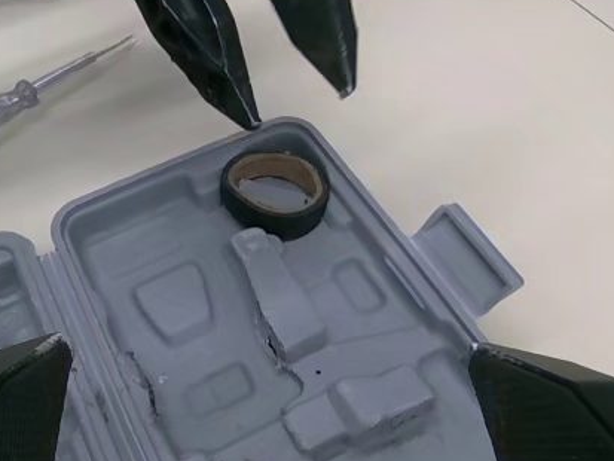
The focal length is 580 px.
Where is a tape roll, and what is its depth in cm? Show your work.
Pixel: (284, 223)
Opposite edges: (222, 196), (327, 196)
Apparent span = 327 - 222 = 105 px
Physical span ≈ 4.3 cm
Distance from the camera = focal length × physical span / apparent span = 580 × 4.3 / 105 = 23.8 cm
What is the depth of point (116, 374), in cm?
20.1
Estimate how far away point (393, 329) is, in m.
0.215
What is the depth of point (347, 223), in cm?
23.4
